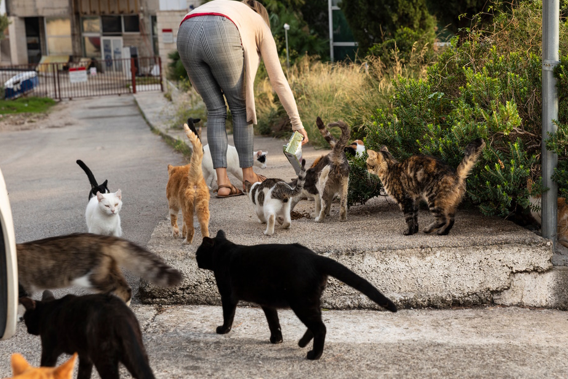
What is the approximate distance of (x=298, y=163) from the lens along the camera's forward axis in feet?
18.5

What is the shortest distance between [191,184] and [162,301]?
821mm

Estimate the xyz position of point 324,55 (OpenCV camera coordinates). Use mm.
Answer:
(1312, -4342, 19990)

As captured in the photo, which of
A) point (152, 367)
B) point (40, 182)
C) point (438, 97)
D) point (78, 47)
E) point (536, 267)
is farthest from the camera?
point (78, 47)

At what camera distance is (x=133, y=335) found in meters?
2.58

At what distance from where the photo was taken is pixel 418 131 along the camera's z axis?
5.12 metres

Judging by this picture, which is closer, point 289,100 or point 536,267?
point 536,267

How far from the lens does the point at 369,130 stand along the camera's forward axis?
5496 mm

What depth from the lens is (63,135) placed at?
15.2 meters

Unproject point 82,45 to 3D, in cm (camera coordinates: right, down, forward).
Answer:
(-1321, -943, 4066)

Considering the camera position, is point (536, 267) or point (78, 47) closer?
point (536, 267)

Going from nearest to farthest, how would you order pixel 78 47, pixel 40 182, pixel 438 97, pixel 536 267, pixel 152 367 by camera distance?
1. pixel 152 367
2. pixel 536 267
3. pixel 438 97
4. pixel 40 182
5. pixel 78 47

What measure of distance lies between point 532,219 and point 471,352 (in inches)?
71.5

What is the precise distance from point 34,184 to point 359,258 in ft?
20.5

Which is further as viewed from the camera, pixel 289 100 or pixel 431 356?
pixel 289 100

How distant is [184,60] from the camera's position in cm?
531

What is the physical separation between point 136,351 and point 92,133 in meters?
13.5

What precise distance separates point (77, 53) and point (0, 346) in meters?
40.3

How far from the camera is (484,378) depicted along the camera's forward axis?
3.10m

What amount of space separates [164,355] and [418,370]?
4.42 ft

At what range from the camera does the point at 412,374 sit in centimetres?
314

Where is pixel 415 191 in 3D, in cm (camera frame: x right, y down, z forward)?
(95, 1, 449)

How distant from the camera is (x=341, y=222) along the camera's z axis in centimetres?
499
